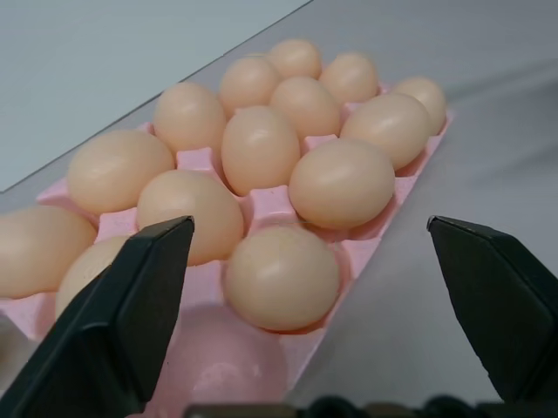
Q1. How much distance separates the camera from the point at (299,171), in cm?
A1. 14.0

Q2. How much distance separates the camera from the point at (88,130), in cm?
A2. 23.6

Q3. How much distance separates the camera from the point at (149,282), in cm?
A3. 7.1

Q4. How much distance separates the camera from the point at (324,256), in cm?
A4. 12.4

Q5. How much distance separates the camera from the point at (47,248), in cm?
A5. 12.3

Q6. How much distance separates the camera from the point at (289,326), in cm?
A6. 11.6

